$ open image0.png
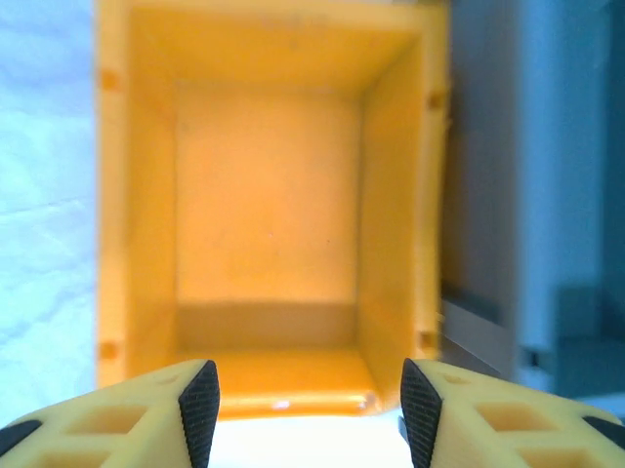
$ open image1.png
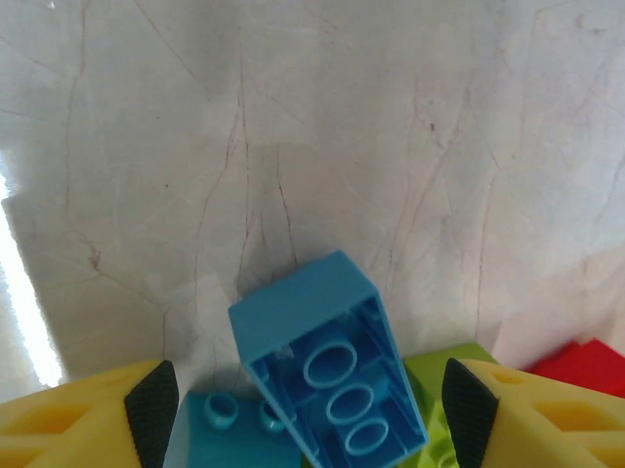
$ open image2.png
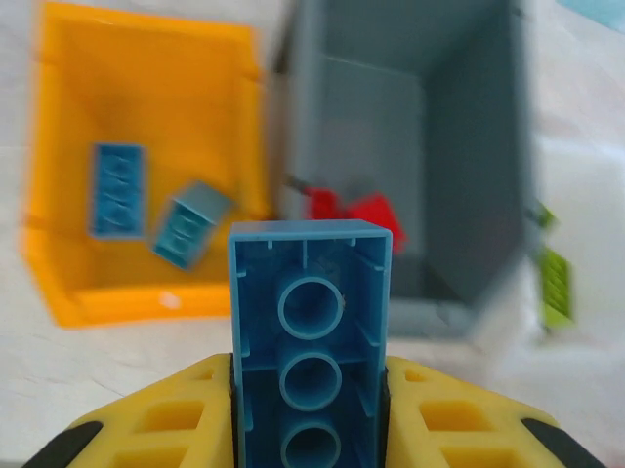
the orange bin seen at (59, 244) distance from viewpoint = 8.1 inches.
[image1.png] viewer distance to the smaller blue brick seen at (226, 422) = 3.9 inches.
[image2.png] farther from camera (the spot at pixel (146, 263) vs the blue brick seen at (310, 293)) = The spot at pixel (146, 263).
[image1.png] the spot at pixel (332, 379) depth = 3.5 inches.
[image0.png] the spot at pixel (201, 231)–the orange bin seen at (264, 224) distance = 1.3 inches.
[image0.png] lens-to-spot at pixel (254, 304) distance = 8.2 inches.
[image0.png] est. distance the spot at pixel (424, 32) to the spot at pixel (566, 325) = 7.7 inches.
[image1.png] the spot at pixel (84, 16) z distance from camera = 2.5 inches.
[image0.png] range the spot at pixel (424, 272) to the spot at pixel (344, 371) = 3.1 inches.
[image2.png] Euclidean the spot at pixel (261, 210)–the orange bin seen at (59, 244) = 4.3 inches.
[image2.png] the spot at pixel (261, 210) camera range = 8.6 inches.
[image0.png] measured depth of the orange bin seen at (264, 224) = 8.2 inches.
